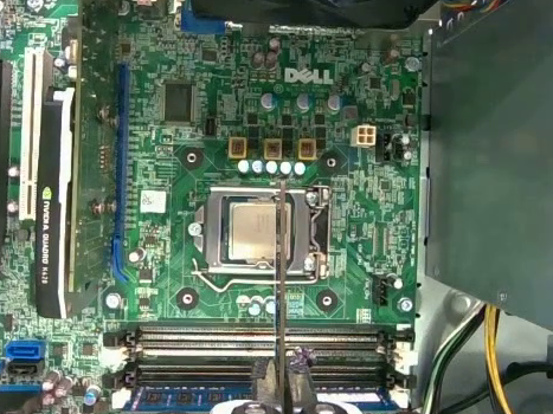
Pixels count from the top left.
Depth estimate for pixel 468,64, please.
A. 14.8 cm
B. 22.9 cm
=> B. 22.9 cm
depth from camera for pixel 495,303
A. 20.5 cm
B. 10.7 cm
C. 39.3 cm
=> A. 20.5 cm
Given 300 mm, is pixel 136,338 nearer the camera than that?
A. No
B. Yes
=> B. Yes
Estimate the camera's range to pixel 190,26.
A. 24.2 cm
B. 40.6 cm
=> A. 24.2 cm
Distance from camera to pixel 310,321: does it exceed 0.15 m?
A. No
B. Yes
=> B. Yes
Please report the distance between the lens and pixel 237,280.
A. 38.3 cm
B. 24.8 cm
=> B. 24.8 cm
